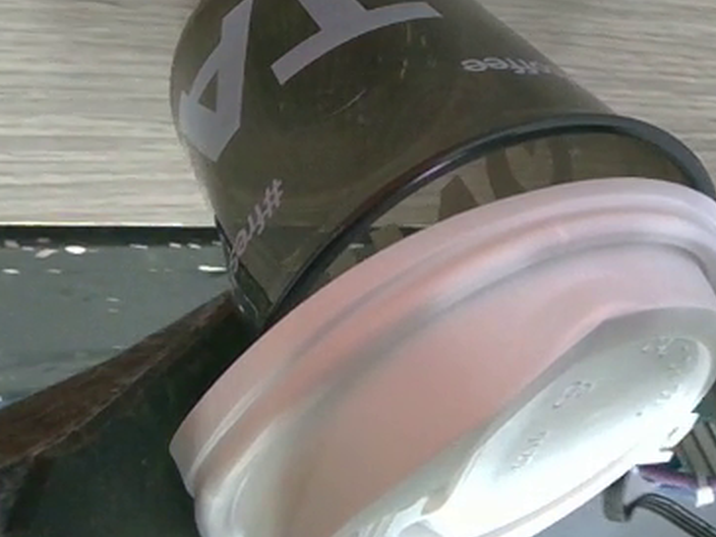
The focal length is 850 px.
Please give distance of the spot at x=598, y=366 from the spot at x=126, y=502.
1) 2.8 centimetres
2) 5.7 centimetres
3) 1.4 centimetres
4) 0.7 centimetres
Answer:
2)
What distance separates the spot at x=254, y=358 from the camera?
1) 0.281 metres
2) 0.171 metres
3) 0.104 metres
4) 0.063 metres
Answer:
3)
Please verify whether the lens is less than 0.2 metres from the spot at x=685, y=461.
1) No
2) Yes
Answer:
1)
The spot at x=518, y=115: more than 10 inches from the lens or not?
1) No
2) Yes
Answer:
1)
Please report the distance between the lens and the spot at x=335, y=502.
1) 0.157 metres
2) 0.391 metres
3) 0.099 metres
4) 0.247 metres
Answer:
3)
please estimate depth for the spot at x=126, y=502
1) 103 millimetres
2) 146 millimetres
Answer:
1)
